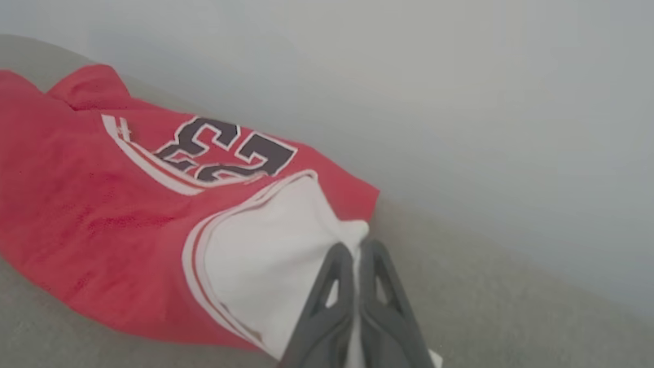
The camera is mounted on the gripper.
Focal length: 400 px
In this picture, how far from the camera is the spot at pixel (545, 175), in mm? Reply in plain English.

The spot at pixel (545, 175) sits 379 mm from the camera.

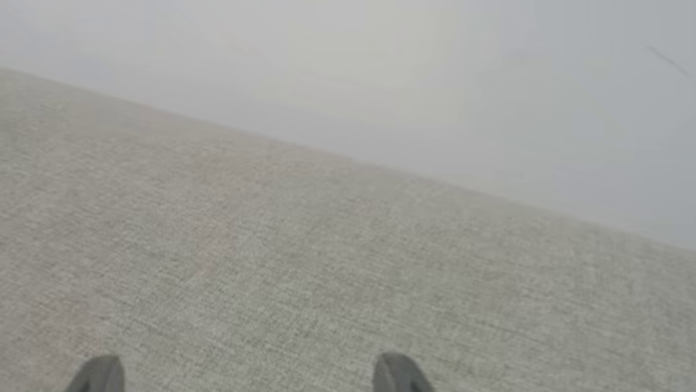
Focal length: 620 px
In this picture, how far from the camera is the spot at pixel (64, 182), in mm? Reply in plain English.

The spot at pixel (64, 182) sits 231 mm from the camera.

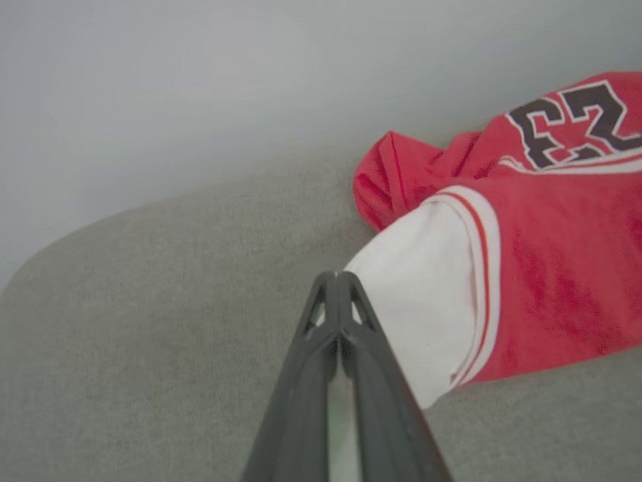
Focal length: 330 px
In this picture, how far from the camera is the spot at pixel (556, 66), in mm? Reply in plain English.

The spot at pixel (556, 66) sits 339 mm from the camera.

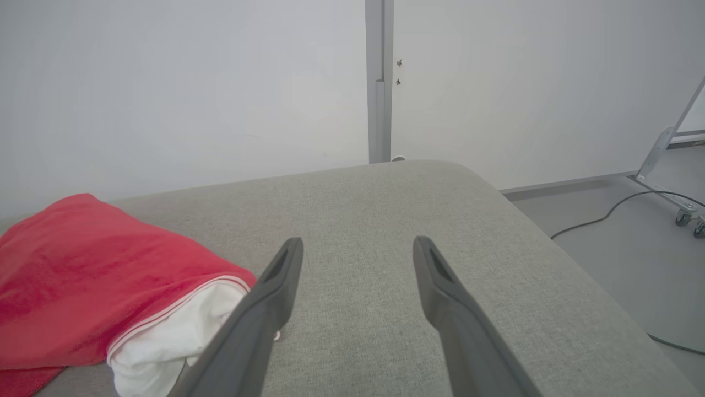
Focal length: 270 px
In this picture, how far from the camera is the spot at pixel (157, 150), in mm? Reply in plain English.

The spot at pixel (157, 150) sits 531 mm from the camera.

